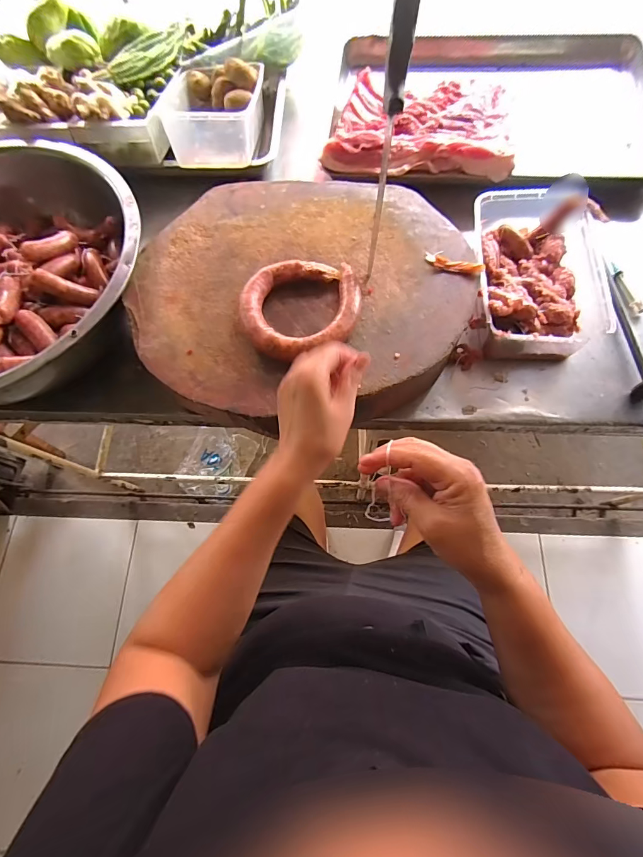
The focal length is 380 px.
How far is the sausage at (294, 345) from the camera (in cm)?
47.9
